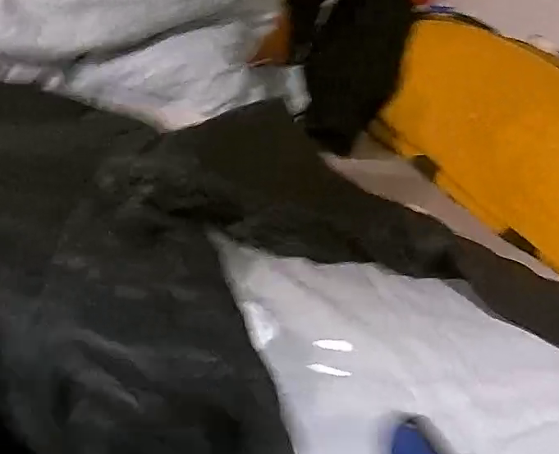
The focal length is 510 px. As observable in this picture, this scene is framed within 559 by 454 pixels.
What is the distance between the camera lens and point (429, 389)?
26.0 centimetres

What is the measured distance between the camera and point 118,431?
0.16 m

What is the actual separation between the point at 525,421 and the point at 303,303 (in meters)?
0.16

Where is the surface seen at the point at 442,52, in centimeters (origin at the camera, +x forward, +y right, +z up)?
(70.8, 25.4, 26.4)

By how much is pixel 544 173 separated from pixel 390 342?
36.9 centimetres

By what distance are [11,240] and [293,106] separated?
0.49 meters

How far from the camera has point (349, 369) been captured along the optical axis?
25.6 centimetres

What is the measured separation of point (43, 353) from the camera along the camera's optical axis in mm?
174

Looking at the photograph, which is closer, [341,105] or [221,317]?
[221,317]

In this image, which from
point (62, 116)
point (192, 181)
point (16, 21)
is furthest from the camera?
point (16, 21)

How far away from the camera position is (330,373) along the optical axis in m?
0.25

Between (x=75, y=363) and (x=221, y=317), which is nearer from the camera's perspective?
(x=75, y=363)

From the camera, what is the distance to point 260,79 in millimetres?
639

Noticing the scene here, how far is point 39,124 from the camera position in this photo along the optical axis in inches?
15.51

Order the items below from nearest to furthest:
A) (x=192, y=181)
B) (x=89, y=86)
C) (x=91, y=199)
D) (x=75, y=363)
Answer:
(x=75, y=363), (x=91, y=199), (x=192, y=181), (x=89, y=86)

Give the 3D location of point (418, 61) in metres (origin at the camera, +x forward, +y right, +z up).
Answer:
(0.743, 0.224, 0.260)

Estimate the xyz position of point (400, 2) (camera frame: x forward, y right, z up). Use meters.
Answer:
(0.826, 0.230, 0.402)

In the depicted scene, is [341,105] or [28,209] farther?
[341,105]

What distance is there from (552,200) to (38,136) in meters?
0.53

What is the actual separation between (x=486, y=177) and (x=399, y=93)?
0.23 m

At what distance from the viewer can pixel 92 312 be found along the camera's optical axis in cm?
20.8

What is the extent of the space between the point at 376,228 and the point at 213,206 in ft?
0.46

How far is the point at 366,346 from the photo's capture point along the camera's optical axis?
0.913 feet
